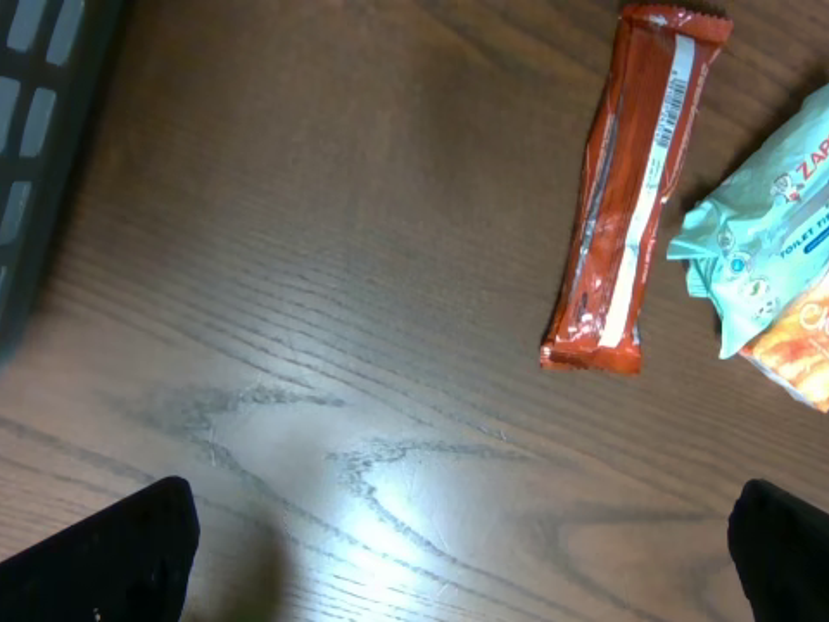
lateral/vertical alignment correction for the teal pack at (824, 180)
Right by 16.5 centimeters; up by 1.5 centimeters
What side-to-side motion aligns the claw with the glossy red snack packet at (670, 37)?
Right by 9.5 centimeters
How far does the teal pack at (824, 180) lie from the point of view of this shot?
25.3 centimeters
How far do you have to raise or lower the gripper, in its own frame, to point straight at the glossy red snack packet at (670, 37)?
Up by 7.3 centimeters
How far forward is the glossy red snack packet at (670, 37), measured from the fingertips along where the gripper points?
21.2 centimeters
